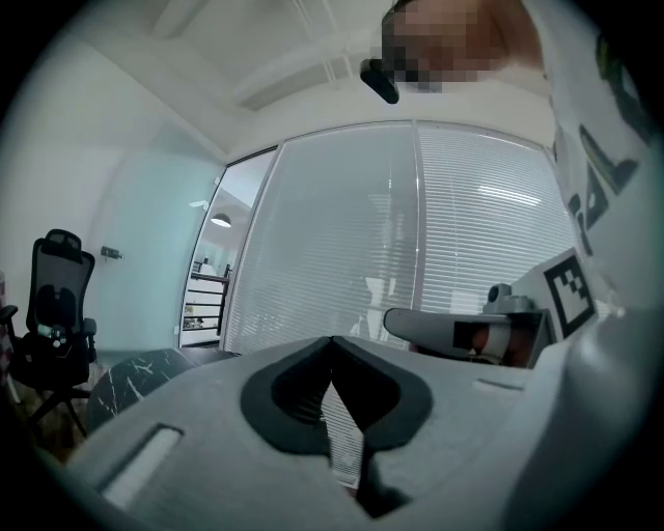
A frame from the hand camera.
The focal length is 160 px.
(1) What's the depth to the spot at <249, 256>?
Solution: 102 cm
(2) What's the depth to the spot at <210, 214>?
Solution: 157 cm
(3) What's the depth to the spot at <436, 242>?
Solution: 66 cm
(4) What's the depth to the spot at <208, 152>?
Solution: 131 cm
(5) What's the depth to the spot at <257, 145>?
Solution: 134 cm
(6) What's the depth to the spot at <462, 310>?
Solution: 55 cm
